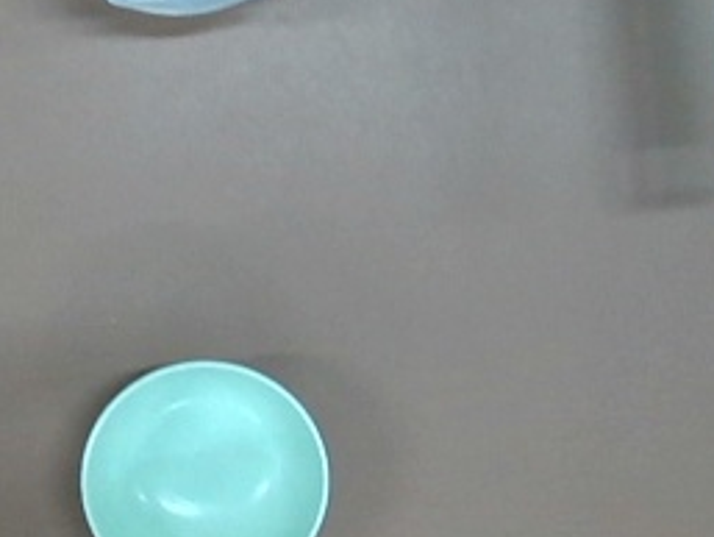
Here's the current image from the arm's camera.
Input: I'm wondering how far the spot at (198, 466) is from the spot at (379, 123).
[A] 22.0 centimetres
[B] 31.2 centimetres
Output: A
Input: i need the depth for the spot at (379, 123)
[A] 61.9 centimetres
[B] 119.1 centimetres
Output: A
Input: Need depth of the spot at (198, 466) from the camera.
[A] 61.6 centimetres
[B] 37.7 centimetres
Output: A
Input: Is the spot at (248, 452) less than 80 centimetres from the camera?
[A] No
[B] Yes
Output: B
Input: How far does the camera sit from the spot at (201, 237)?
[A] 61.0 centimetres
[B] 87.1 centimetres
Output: A
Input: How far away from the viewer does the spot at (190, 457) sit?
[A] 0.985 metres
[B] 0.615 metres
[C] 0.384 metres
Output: B
